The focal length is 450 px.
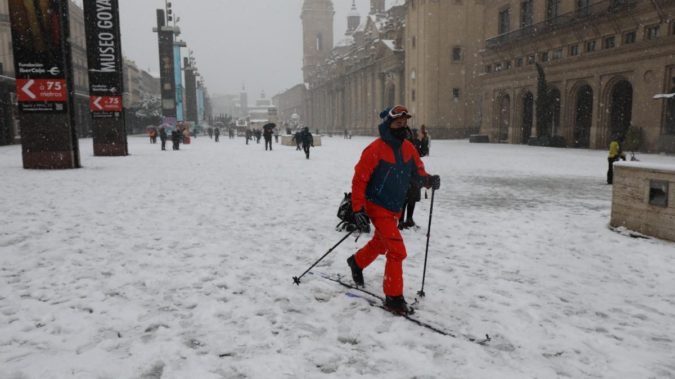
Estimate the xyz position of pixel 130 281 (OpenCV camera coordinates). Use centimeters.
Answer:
(-228, 101, 494)

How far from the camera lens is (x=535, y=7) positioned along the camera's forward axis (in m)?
36.2

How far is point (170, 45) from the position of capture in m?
46.5

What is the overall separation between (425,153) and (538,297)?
7133mm

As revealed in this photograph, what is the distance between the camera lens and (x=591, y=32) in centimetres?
3016

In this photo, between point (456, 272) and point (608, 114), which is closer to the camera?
point (456, 272)

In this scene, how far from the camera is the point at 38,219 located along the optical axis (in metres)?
7.88

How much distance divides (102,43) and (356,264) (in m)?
20.6

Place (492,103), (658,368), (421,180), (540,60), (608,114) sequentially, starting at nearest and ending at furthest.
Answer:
(658,368) < (421,180) < (608,114) < (540,60) < (492,103)

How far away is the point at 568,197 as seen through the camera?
34.3ft

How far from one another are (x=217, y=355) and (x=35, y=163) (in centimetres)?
1597

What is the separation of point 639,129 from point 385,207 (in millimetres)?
28837

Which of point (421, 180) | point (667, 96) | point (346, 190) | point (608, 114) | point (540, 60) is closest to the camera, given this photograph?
point (421, 180)

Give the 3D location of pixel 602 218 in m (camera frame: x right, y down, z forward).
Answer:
(4.76, 0.53, 8.08)

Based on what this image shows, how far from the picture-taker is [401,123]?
13.1 ft

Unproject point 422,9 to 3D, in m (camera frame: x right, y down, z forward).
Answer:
(9.66, -20.61, 51.31)

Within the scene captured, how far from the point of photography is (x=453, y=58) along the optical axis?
171 feet

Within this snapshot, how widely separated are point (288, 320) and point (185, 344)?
888mm

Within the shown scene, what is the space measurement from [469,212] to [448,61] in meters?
47.0

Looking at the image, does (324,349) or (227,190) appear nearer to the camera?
(324,349)

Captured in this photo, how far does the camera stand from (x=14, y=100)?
124ft

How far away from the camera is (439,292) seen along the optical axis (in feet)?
15.3

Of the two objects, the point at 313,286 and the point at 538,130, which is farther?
the point at 538,130
